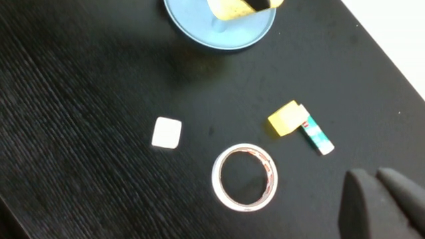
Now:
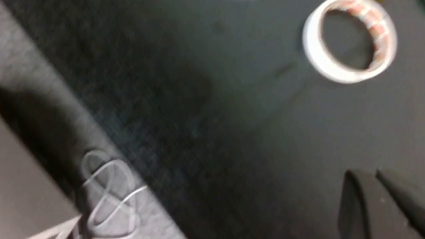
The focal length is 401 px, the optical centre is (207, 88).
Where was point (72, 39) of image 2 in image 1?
[32, 193]
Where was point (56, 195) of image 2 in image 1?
out of view
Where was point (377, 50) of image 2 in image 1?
[268, 182]
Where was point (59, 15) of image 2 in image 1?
[24, 174]
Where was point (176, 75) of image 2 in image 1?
[111, 214]
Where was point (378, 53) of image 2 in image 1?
[268, 184]
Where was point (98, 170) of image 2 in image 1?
out of view
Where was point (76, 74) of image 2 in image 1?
[34, 220]
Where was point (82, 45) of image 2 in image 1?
[39, 197]
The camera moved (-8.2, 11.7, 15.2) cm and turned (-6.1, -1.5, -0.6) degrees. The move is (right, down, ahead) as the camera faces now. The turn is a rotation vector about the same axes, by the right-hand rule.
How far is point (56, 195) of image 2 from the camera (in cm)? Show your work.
Same point in image 1: out of view, so can't triangulate
Depth by eye ≈ 100.3 cm
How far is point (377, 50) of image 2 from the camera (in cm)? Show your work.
Same point in image 1: (268, 182)
Lens distortion: small
With the camera's turn undone = (268, 182) rotated by (6.1, 1.5, 0.6) degrees = (277, 139)
Parallax in x = 277 - 377 = -100 px
Pixels from centre = 277 - 207 = 70 px
Depth = (focal length × move right - pixels from centre × move ahead) / parallax = (401 × (-8.2) - 70 × 15.2) / (-100) = (-3288.2 - 1064) / (-100) = -4352.2 / (-100) = 43.5 cm
